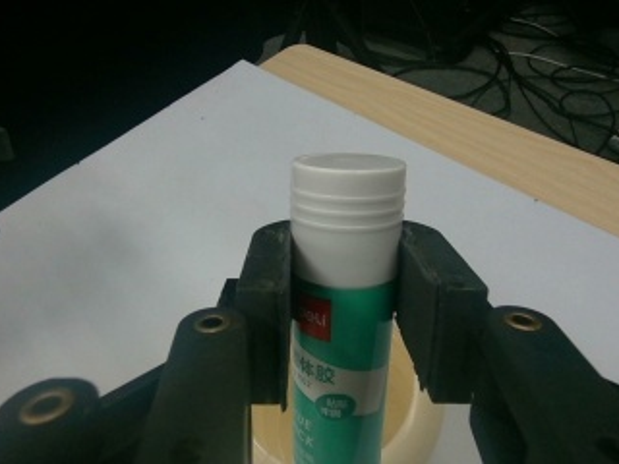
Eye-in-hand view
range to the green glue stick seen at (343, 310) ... 91 mm
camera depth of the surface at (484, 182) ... 362 mm
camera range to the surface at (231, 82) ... 523 mm
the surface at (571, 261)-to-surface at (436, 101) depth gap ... 166 mm
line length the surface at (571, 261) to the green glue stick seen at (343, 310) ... 281 mm
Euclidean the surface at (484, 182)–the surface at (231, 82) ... 329 mm
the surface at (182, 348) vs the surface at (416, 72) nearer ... The surface at (182, 348)
